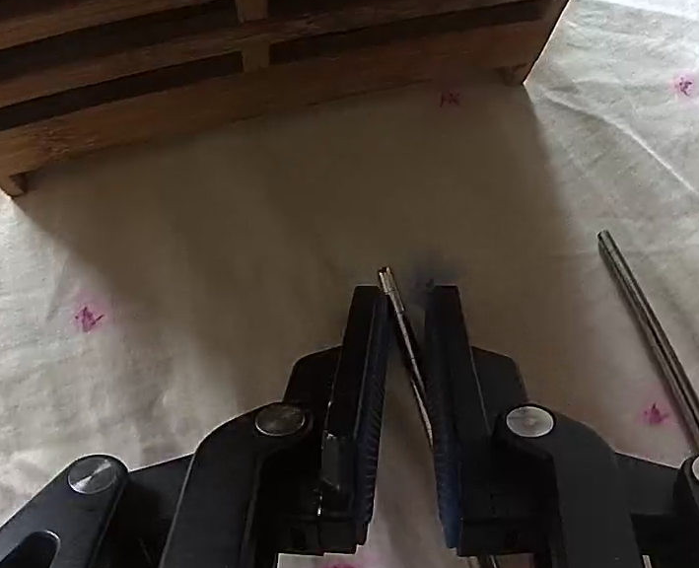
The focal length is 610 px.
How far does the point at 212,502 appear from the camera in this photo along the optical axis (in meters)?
0.070

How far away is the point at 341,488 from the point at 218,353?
5.8 cm

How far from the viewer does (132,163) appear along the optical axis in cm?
13.7

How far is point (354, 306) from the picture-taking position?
0.397 feet

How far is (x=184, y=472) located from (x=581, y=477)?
0.175ft

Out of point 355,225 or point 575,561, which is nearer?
point 575,561

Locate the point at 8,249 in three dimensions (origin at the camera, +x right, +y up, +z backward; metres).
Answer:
(-0.081, 0.004, -0.129)

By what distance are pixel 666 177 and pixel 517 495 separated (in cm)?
10.9

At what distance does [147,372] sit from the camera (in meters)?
0.125

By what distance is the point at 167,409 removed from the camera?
0.403 feet

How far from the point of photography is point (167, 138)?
0.139m

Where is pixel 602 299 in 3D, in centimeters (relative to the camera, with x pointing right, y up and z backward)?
(5.9, -0.5, -13.6)

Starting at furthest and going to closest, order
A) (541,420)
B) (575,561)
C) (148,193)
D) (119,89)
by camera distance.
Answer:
(148,193), (119,89), (541,420), (575,561)

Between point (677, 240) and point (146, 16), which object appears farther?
point (677, 240)

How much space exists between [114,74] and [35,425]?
0.076 meters

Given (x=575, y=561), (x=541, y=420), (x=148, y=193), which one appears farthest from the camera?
(x=148, y=193)

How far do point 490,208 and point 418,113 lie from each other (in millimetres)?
30

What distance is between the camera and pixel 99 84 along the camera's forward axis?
0.112 meters

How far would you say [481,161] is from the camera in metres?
0.144

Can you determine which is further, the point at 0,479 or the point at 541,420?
the point at 0,479

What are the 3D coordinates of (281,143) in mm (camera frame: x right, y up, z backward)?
(-16, 33, -141)

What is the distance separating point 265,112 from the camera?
0.137 metres

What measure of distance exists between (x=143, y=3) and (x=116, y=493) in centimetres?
7.6
